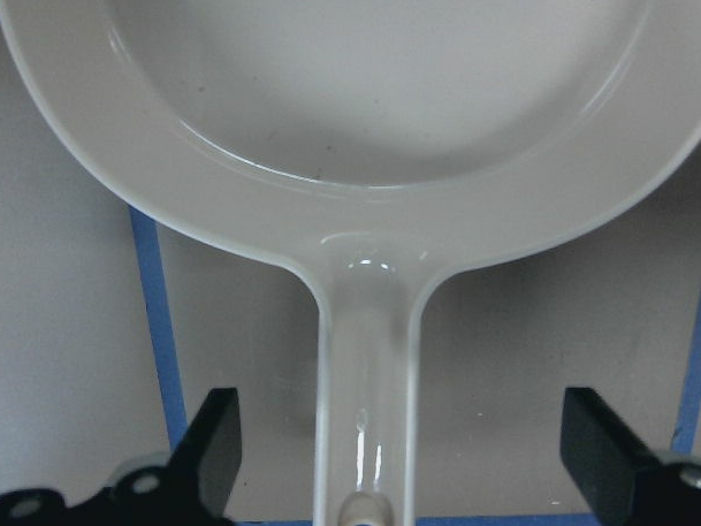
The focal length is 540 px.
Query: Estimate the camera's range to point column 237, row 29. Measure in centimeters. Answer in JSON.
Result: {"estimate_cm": 19.4}
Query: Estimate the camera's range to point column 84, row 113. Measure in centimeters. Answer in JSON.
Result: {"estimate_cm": 17.8}
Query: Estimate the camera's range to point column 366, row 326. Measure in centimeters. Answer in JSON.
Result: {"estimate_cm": 19.1}
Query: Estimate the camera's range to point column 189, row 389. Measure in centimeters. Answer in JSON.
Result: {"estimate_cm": 24.5}
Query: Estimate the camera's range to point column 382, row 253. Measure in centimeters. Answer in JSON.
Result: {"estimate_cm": 19.1}
